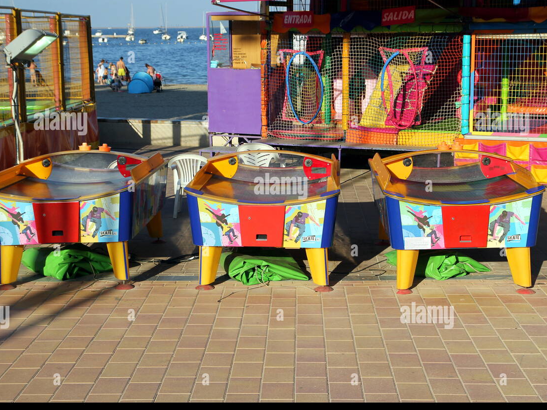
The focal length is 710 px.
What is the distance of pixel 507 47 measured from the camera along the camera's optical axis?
1391 centimetres

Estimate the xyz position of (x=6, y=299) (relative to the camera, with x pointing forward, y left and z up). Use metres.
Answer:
(6.83, 2.56, -0.90)

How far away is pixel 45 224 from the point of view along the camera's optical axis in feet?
22.5

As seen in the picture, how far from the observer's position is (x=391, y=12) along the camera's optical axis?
38.7 ft

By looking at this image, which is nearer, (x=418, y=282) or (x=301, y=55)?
(x=418, y=282)

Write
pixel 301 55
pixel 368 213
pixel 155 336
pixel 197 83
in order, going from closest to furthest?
pixel 155 336, pixel 368 213, pixel 301 55, pixel 197 83

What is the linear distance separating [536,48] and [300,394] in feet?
37.5

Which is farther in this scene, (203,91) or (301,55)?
(203,91)

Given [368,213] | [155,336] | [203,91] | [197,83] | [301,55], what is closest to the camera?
[155,336]

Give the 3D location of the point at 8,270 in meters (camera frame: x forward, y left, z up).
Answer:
(7.07, 2.62, -0.65)

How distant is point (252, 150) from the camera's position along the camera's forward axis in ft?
27.0

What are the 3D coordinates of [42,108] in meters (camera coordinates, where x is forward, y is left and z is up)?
(13.53, 4.36, 1.82)

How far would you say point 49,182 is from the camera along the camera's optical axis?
7.87 metres

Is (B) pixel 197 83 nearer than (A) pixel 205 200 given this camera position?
No

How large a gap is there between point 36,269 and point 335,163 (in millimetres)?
3382

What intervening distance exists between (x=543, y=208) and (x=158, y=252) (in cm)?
551

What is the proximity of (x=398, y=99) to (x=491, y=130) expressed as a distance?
1.72 meters

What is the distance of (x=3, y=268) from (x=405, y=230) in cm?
396

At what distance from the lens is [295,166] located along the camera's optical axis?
8.13m

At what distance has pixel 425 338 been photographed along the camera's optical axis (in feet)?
19.1

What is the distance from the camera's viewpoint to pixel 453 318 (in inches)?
246

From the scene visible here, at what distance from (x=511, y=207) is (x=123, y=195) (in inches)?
146

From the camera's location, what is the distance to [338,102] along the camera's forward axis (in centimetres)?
1380
